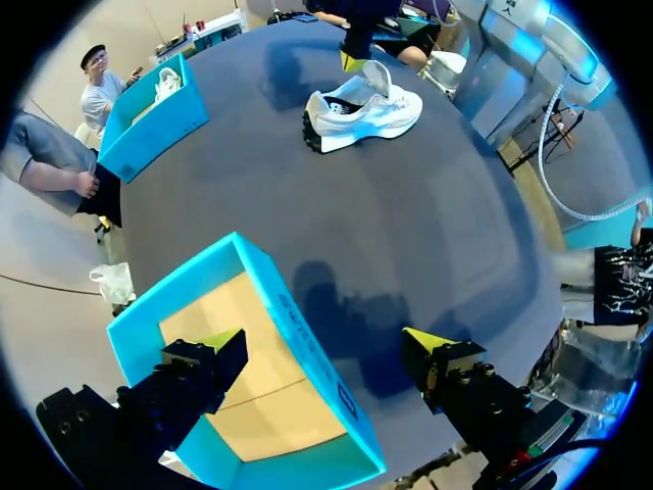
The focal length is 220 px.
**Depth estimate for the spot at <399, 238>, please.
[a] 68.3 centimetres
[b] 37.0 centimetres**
[b]

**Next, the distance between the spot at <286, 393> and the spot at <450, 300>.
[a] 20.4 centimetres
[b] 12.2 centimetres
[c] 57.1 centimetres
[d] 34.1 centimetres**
[d]

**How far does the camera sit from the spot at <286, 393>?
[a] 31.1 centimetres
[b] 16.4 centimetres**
[a]

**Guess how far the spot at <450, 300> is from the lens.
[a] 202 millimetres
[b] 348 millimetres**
[b]

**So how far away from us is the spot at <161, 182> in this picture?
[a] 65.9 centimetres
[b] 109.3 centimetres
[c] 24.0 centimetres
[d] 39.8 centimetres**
[d]

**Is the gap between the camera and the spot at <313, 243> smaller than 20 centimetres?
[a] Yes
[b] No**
[b]

